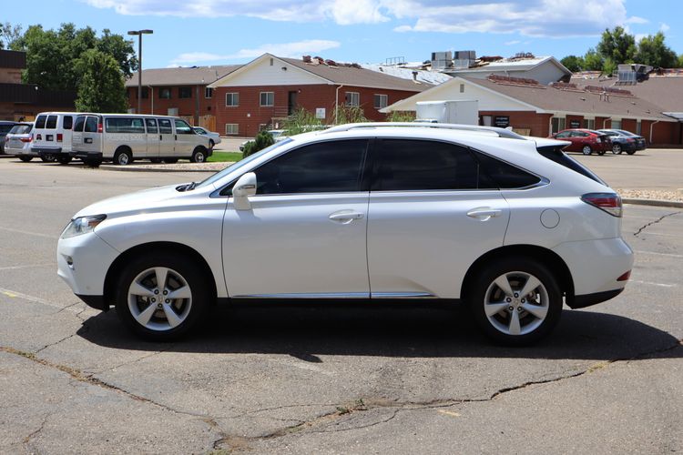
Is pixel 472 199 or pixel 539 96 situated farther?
pixel 539 96

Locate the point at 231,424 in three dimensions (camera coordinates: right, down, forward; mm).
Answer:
(-639, 1148, 4766)

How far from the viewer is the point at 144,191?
7121 mm

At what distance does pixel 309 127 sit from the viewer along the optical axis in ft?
96.5

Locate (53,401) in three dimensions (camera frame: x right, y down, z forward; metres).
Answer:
(-1.79, 1.08, 5.07)

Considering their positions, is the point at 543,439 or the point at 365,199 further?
the point at 365,199

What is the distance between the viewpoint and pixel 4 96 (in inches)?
2191

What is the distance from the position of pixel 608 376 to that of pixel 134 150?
27.2 m

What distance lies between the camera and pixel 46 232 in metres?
12.6

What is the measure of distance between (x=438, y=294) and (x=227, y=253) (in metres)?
1.66

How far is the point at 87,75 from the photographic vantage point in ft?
195

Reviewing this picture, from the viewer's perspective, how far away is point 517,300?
6.37m

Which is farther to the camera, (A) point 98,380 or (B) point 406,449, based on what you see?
(A) point 98,380

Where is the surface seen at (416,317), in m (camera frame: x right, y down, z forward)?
(0.69, 0.83, 7.56)

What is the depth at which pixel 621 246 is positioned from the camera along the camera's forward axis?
6.49 metres

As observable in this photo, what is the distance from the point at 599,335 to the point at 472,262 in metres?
1.49

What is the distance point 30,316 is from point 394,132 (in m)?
3.61

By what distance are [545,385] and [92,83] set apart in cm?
5806

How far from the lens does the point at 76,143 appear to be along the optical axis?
98.9 ft

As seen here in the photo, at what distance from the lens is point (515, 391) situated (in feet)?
17.9

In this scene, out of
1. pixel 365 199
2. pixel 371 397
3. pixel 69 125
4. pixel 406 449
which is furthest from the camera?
pixel 69 125

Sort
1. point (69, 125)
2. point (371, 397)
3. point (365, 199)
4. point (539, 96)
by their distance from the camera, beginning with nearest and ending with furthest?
point (371, 397) < point (365, 199) < point (69, 125) < point (539, 96)

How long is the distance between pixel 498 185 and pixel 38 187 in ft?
54.8
